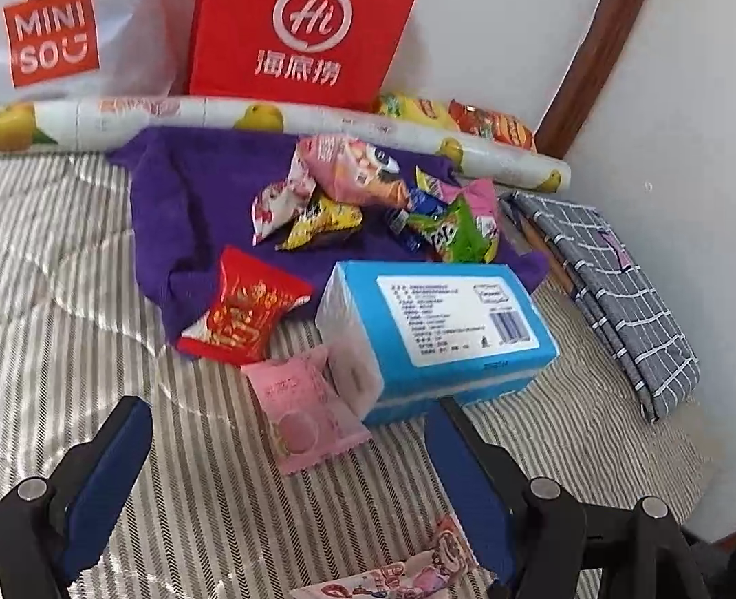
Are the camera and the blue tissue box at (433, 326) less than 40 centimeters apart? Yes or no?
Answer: Yes.
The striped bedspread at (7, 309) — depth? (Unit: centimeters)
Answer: 20.0 centimeters.
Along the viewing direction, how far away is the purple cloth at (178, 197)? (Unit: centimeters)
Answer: 27.7 centimeters.
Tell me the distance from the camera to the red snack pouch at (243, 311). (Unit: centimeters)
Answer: 22.3 centimeters.
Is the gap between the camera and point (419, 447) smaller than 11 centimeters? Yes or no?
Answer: No.
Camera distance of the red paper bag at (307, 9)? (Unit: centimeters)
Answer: 35.5 centimeters.
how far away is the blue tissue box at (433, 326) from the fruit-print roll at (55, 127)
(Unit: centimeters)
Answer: 35.9 centimeters.
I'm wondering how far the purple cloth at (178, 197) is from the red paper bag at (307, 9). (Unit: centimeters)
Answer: 25.0 centimeters.
